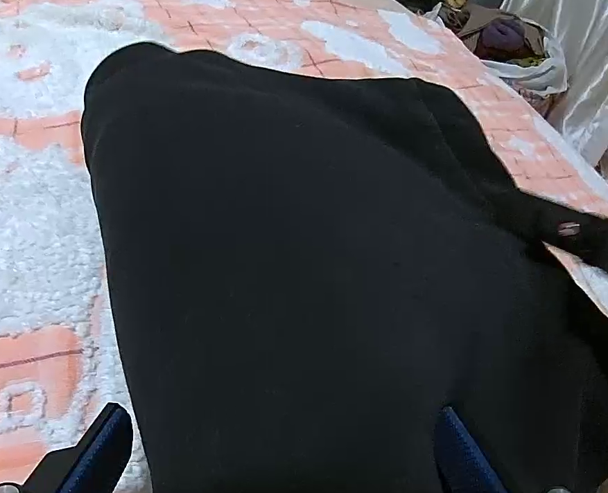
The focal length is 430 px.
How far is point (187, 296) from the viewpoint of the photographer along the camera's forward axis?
0.122 m

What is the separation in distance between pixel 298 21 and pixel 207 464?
462 mm

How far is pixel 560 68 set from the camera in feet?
4.026

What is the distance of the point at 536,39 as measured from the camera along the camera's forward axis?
1.244 metres

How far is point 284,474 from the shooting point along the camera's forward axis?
0.092 meters

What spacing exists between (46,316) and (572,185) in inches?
17.58

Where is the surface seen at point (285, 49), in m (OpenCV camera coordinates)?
(-0.015, -0.181, 0.362)

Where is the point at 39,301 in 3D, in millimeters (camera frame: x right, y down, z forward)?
(-105, 19, 146)

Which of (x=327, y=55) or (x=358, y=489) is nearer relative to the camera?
(x=358, y=489)

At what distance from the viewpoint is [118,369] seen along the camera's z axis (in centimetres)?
14.0

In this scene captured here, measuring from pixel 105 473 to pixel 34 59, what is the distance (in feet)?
1.028

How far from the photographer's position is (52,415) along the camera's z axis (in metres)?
0.120

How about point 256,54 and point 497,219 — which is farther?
point 256,54

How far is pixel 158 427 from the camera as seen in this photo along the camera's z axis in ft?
0.342

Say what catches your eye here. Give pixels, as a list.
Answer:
- black garment [315, 302]

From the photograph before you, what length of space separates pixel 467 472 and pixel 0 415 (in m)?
0.148

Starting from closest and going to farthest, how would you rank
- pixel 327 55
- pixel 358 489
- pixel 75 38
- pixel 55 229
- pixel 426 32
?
pixel 358 489
pixel 55 229
pixel 75 38
pixel 327 55
pixel 426 32

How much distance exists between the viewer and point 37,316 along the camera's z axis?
0.142 meters
